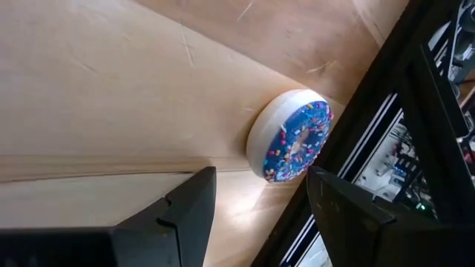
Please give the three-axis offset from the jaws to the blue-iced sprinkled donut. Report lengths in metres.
0.014 m right, 0.013 m up and 0.013 m forward, relative to the hand.
